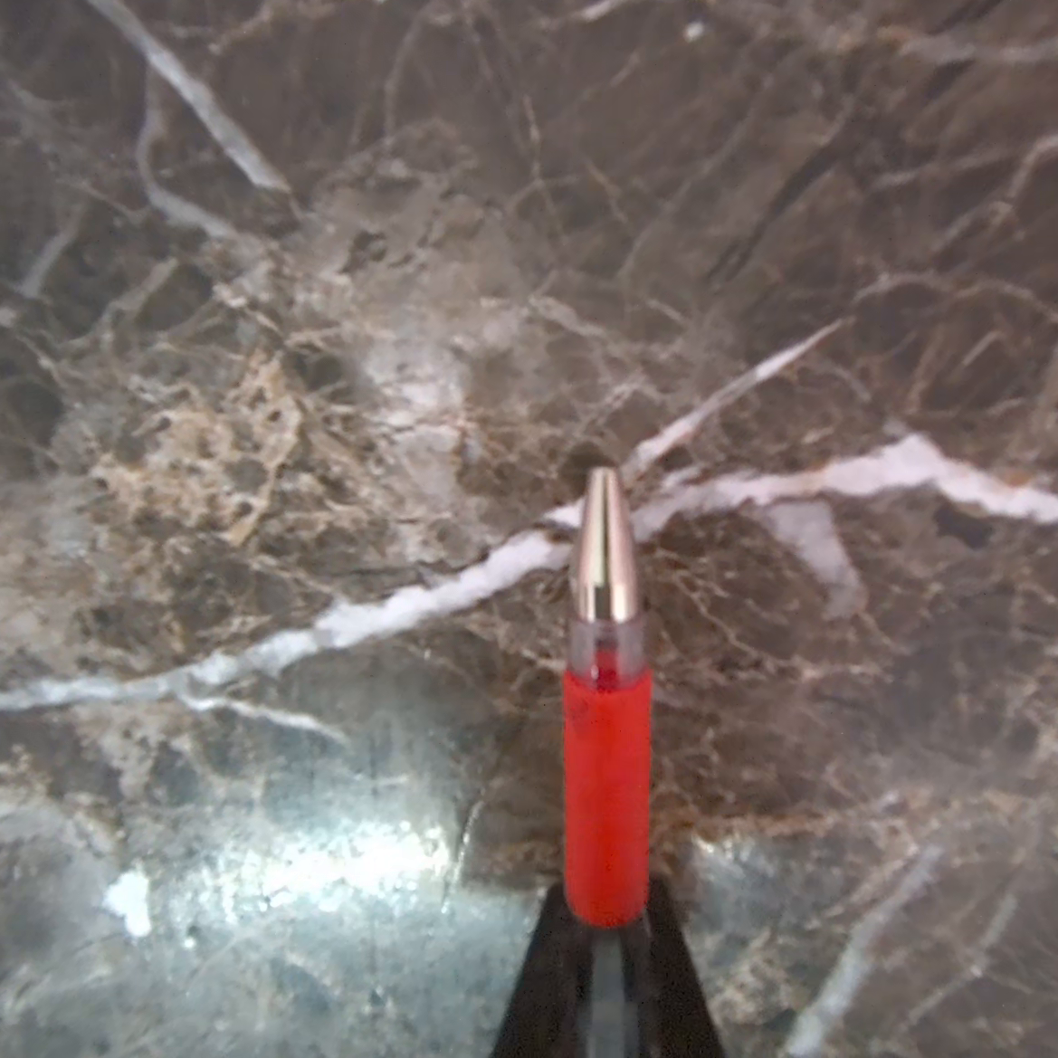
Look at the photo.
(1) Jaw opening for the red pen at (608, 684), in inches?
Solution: roughly 0.4 in
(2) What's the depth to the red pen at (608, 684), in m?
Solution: roughly 0.078 m
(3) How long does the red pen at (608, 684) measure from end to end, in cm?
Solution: roughly 5.7 cm
